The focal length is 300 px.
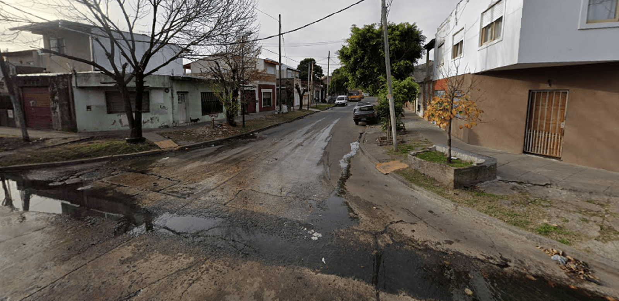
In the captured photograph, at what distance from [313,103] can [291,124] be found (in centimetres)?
3403

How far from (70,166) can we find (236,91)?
985 cm

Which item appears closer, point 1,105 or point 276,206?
point 276,206

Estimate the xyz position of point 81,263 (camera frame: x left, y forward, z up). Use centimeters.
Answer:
(307, 403, -152)

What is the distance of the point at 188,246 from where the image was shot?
4.52m

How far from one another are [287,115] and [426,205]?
915 inches

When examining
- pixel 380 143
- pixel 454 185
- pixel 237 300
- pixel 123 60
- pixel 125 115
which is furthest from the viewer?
pixel 123 60

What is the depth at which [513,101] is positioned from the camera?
10711 millimetres

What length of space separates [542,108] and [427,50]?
16.7 meters

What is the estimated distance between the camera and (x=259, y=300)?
3332 mm

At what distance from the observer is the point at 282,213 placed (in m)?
5.79

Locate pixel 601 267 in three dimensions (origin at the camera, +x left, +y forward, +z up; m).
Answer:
(-4.00, 4.10, -1.60)

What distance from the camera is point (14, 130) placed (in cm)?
1627

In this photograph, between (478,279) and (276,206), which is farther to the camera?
(276,206)

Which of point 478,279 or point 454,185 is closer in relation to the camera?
point 478,279

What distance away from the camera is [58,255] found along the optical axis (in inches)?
166

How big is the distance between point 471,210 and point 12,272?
23.9 ft

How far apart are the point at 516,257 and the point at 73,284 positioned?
19.3 ft

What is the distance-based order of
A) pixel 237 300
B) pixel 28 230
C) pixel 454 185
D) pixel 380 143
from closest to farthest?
1. pixel 237 300
2. pixel 28 230
3. pixel 454 185
4. pixel 380 143

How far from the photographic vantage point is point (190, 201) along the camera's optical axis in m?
6.38

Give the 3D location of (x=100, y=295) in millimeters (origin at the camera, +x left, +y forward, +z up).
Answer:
(2378, 3398, -1640)

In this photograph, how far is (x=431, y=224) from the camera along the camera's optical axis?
540 centimetres

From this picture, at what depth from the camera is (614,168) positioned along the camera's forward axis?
8234mm
